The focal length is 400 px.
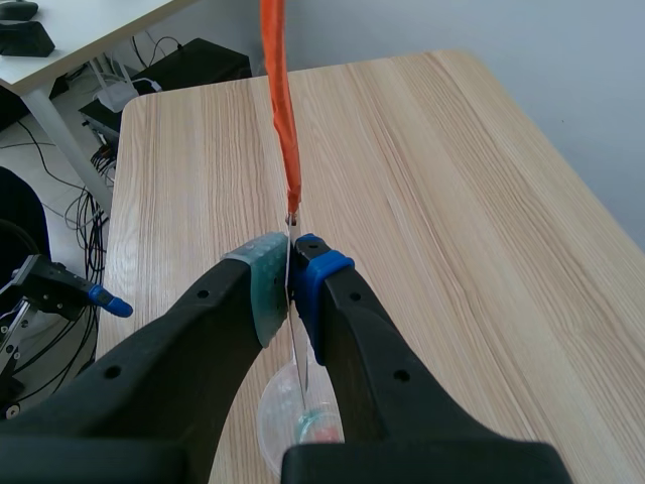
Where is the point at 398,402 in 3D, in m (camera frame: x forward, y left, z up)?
(0.061, -0.011, -0.025)

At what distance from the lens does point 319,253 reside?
10.8cm

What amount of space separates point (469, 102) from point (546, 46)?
248 mm

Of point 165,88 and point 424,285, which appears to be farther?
point 165,88

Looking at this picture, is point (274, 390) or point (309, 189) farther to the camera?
point (309, 189)

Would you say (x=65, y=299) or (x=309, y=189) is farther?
(x=309, y=189)

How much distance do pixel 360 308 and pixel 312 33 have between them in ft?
4.657

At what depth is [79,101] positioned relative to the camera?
5.327 ft

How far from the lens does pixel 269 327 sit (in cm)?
11.6

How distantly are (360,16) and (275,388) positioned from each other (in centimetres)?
104.0

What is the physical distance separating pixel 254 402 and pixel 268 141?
0.343m

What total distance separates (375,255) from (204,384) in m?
0.377

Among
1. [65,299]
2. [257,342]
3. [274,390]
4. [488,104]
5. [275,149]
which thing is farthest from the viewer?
[488,104]

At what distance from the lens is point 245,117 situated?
580 millimetres

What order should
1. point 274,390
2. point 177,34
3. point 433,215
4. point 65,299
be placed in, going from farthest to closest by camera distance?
point 177,34 > point 433,215 > point 274,390 > point 65,299

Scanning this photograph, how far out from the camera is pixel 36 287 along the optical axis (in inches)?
11.97

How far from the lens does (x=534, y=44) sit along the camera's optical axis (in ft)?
2.357

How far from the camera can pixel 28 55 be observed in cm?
70.6

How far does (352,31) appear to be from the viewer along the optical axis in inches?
44.62

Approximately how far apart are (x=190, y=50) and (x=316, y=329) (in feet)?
3.845

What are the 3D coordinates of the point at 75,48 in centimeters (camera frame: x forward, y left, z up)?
(71.5, 46.7, 35.1)

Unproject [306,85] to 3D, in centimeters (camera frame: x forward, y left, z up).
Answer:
(63.6, 3.6, 25.0)

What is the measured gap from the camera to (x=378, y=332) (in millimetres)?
77
